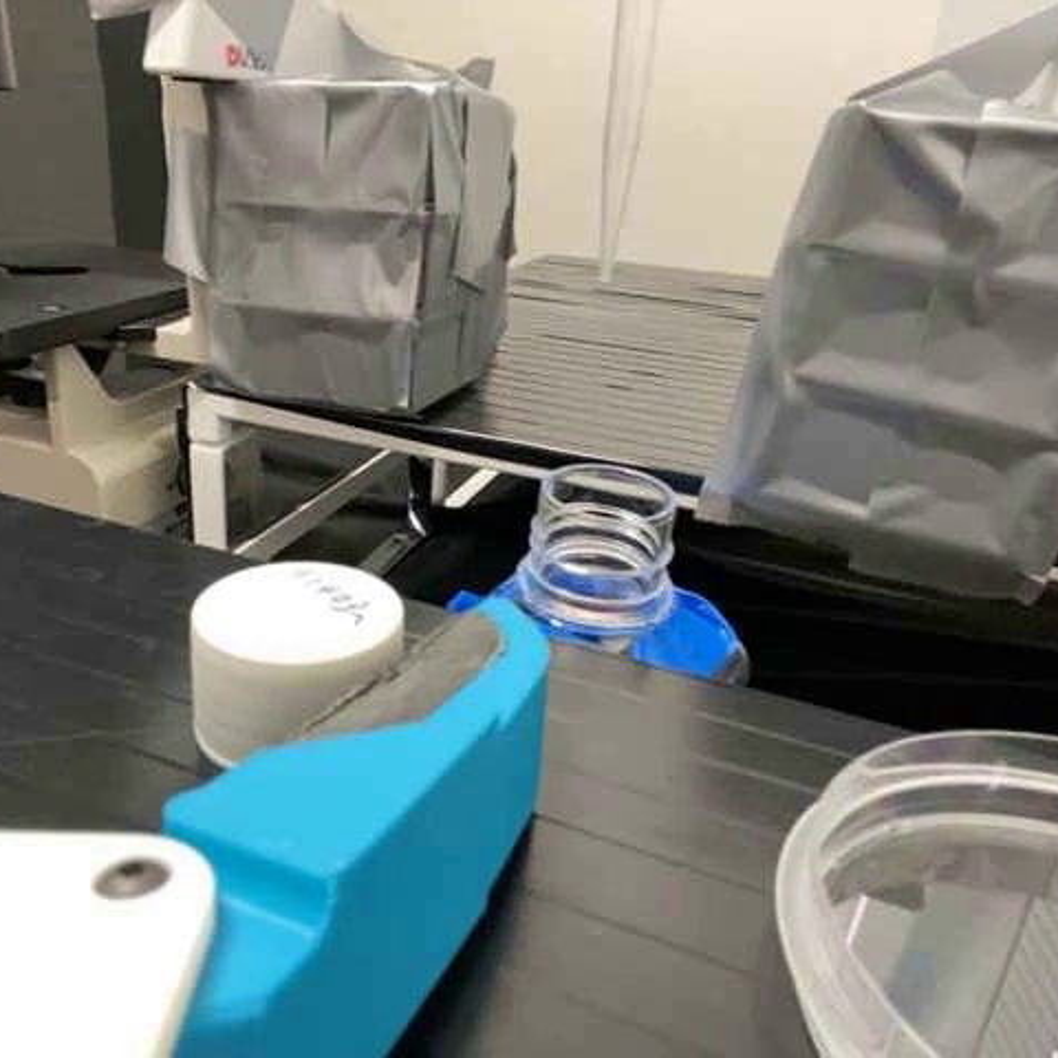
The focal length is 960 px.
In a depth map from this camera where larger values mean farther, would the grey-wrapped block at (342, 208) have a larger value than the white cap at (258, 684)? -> yes
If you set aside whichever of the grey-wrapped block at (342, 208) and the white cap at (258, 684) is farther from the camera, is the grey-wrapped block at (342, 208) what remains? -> no
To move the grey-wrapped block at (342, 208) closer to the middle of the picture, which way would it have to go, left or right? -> right
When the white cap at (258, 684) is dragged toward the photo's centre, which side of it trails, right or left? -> left
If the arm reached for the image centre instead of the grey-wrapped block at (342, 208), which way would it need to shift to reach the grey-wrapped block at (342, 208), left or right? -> left
